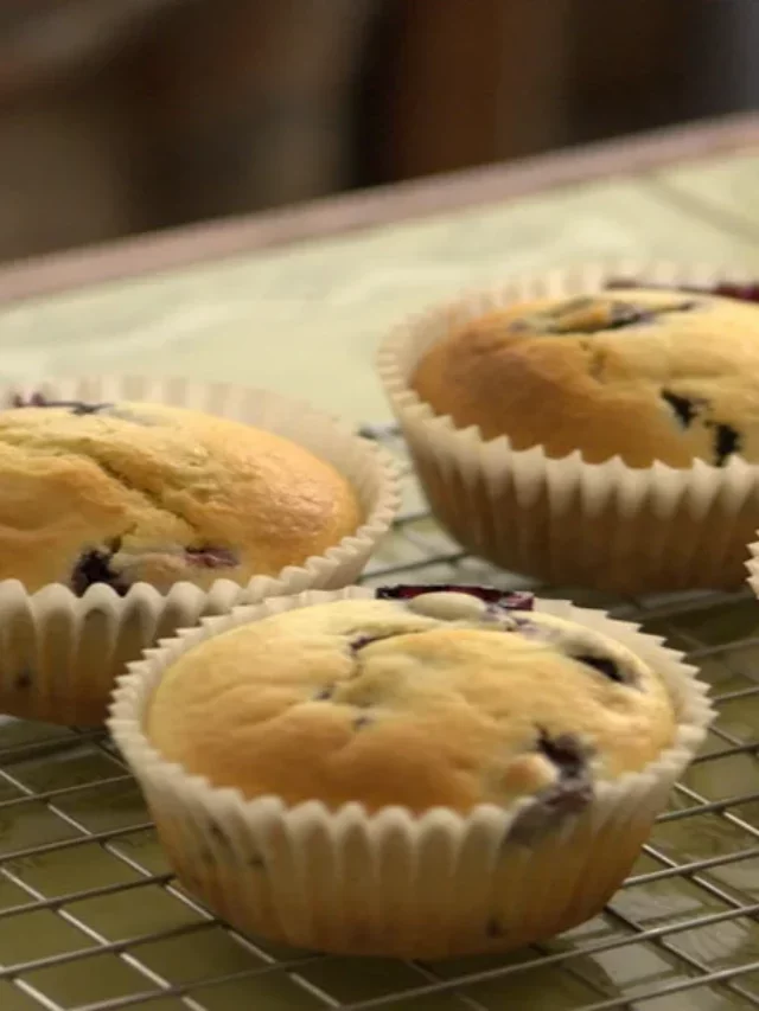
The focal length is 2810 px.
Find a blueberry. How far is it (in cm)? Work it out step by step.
Pixel: (557, 792)
Edges: (528, 844), (578, 740)
Size in pixels = sqrt((578 - 528)^2 + (844 - 740)^2) = 115 px
Real size ≈ 1.4 cm
Distance = focal length * real size / size in pixels = 2810 * 1.4 / 115 = 34.2 cm
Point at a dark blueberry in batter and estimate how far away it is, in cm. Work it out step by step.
Pixel: (476, 592)
Edges: (375, 590), (534, 599)
Size in pixels = sqrt((534 - 375)^2 + (599 - 590)^2) = 159 px
Real size ≈ 2.1 cm
Distance = focal length * real size / size in pixels = 2810 * 2.1 / 159 = 37.1 cm
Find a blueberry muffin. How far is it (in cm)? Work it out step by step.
Pixel: (408, 762)
Edges: (133, 767), (693, 753)
Size in pixels = sqrt((693 - 133)^2 + (767 - 753)^2) = 560 px
Real size ≈ 6.7 cm
Distance = focal length * real size / size in pixels = 2810 * 6.7 / 560 = 33.6 cm
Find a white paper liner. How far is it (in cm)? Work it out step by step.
Pixel: (399, 848)
Edges: (161, 833), (645, 833)
Size in pixels = 645 - 161 = 484 px
Real size ≈ 5.7 cm
Distance = focal length * real size / size in pixels = 2810 * 5.7 / 484 = 33.1 cm
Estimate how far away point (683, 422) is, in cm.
42.9
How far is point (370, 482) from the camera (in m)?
0.43
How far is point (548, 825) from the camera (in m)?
0.33
